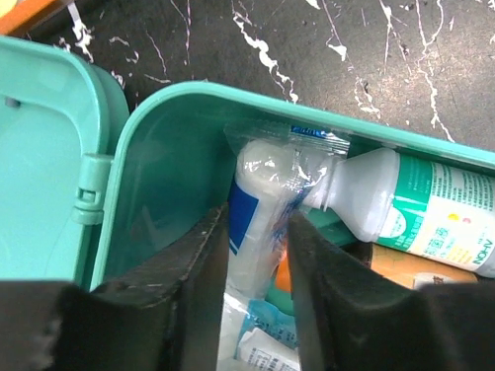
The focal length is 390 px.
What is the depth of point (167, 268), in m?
0.088
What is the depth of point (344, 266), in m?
0.090
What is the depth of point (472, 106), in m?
0.197
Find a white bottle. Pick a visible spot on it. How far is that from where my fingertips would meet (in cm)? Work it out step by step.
Where the fingertips would meet: pixel (256, 218), depth ≈ 14.9 cm
White bottle: pixel (437, 211), depth ≈ 15.9 cm
Forward = object depth − fingertip depth = 15.9 − 14.9 = 1.0 cm
Right of the fingertips ≈ 7.4 cm
Down from the fingertips ≈ -0.1 cm
Distance = √(forward² + right² + down²) = √(1.0² + 7.4² + (-0.1)²) = 7.5 cm
